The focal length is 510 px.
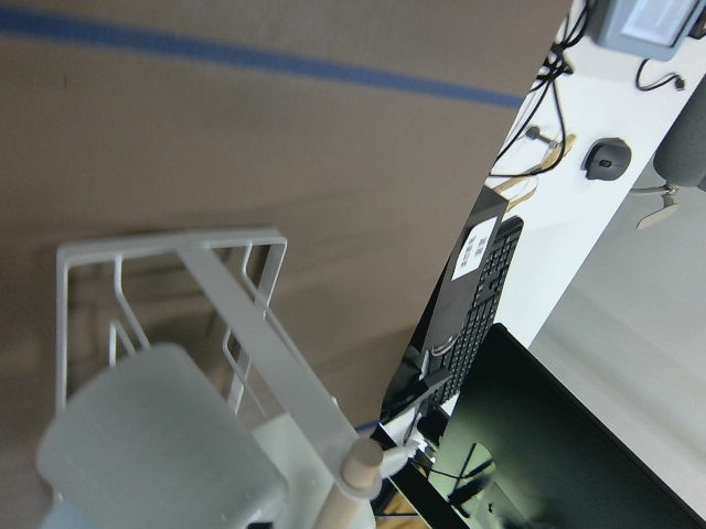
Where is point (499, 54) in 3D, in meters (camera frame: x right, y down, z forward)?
(0.106, -0.152, 0.372)

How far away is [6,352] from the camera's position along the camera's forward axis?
0.27 meters

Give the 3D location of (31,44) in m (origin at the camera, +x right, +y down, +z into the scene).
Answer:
(-0.127, -0.086, 0.199)

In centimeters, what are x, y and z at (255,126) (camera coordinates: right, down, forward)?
(-5.5, -7.6, 28.3)

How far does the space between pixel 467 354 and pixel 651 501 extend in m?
0.47

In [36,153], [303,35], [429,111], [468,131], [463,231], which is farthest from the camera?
[463,231]

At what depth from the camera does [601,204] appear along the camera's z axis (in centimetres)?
97.0

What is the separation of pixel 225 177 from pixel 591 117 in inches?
24.98

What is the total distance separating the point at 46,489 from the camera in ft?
1.16

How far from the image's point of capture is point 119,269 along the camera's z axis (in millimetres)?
272

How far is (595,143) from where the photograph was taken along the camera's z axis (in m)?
0.80

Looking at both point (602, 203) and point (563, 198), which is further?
point (602, 203)

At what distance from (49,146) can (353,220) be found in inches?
8.28

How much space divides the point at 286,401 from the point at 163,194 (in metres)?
0.13

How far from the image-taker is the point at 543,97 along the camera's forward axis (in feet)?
2.04

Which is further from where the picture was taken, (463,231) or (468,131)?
(463,231)

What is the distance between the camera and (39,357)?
11.26 inches

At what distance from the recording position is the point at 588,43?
0.62m

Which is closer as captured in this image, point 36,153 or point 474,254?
point 36,153

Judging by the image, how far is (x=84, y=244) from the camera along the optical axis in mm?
263

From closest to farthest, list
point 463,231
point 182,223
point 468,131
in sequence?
1. point 182,223
2. point 468,131
3. point 463,231

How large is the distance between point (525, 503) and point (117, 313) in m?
0.56

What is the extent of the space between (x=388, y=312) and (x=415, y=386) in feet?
1.12
